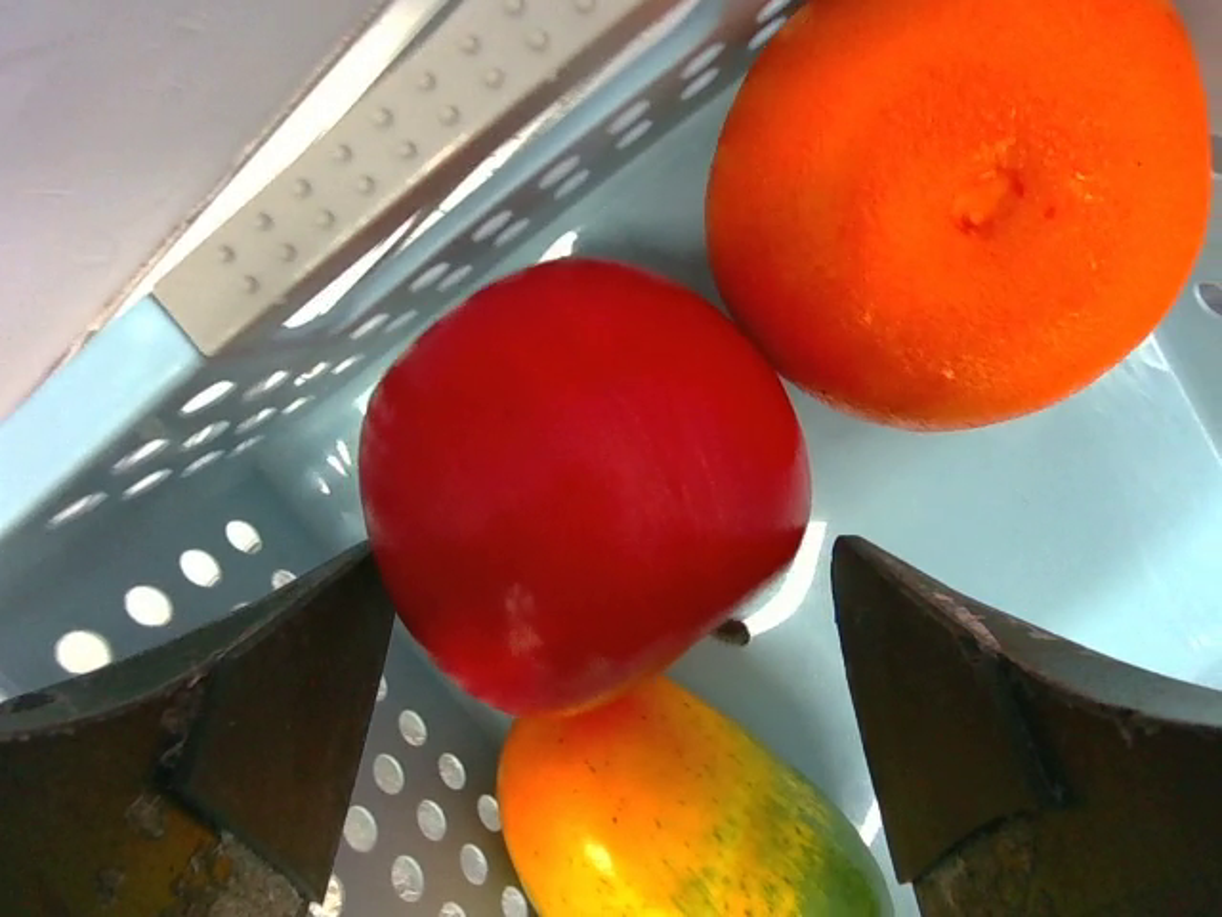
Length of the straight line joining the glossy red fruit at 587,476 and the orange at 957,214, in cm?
Around 6 centimetres, point to point.

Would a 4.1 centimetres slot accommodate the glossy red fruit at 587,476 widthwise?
No.

